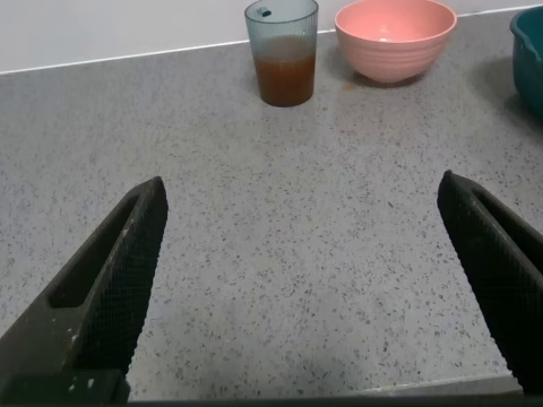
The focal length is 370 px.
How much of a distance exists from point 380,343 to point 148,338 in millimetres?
167

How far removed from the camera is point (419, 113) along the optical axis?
43.2cm

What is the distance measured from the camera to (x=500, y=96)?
1.447ft

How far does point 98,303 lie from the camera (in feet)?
0.246

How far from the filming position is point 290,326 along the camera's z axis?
0.266 m

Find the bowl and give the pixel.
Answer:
[394, 39]

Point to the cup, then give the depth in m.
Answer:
(283, 51), 0.407 m

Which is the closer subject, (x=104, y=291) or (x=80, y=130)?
(x=104, y=291)

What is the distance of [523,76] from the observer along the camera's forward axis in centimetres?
38.8

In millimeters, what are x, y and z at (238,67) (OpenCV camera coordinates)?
(-51, -208, 557)

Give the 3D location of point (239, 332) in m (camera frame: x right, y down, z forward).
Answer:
(-0.023, 0.094, 0.266)

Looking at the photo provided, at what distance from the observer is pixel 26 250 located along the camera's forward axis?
0.340 m

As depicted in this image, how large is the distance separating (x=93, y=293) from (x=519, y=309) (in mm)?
94

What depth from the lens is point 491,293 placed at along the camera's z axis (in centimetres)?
9.3

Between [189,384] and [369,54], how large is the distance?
15.42 inches

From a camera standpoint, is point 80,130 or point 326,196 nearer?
point 326,196

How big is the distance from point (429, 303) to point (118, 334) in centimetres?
24.3

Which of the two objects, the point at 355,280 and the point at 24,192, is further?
the point at 24,192

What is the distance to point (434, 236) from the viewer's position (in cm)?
30.8
